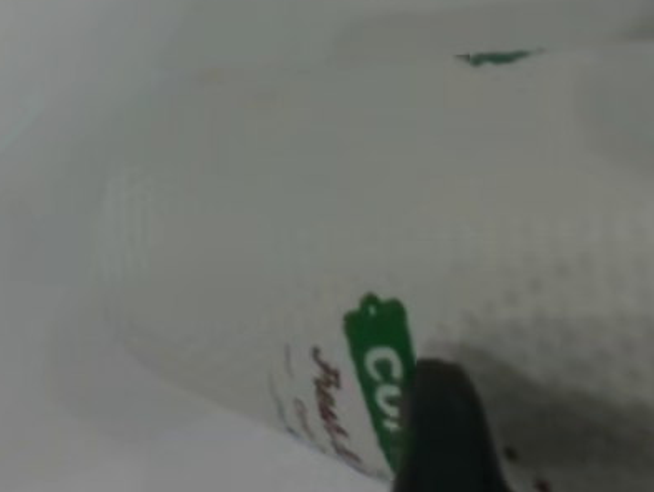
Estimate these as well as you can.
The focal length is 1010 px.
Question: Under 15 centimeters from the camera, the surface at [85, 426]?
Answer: no

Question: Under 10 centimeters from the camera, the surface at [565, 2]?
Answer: no

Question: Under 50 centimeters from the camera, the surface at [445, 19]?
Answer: yes

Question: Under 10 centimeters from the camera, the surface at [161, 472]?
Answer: no

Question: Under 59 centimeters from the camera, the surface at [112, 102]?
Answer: yes

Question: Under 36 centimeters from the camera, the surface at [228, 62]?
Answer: yes

